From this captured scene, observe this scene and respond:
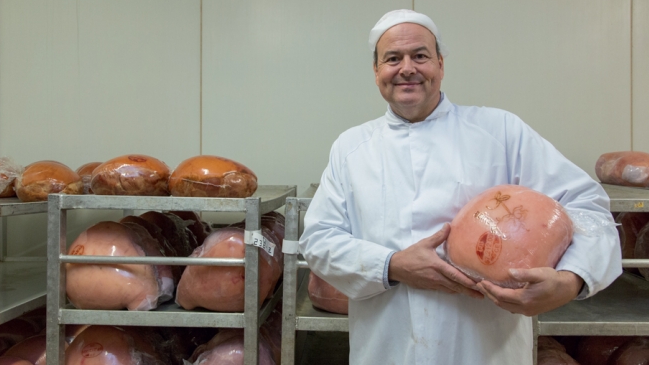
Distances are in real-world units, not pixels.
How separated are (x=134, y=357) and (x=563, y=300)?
4.17ft

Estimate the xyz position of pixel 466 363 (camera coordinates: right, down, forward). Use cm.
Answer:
(33, 42, 98)

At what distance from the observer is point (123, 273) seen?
1303mm

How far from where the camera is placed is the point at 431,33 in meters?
1.10

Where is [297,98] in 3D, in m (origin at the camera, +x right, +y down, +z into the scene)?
(-0.14, -0.42, 2.12)

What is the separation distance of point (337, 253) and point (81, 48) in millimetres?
1913

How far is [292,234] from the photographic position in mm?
1296

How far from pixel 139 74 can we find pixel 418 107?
1.63 m

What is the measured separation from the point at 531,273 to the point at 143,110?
1.97 metres

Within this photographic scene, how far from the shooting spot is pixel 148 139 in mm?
2158

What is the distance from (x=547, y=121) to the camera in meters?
2.06

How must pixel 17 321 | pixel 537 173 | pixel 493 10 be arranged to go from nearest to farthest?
pixel 537 173 → pixel 17 321 → pixel 493 10

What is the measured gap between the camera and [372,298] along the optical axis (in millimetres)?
1072

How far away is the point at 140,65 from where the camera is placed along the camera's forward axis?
2143 mm

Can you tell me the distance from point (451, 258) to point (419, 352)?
0.81 ft

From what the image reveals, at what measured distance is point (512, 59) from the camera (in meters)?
2.06

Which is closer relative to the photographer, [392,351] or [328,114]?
[392,351]

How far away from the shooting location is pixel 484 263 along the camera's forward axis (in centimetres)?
83

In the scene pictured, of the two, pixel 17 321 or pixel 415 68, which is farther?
pixel 17 321

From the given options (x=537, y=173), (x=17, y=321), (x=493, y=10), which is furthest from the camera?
(x=493, y=10)

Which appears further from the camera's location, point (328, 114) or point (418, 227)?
point (328, 114)

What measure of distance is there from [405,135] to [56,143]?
75.0 inches

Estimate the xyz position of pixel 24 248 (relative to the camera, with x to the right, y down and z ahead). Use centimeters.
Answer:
(-157, 35, 222)
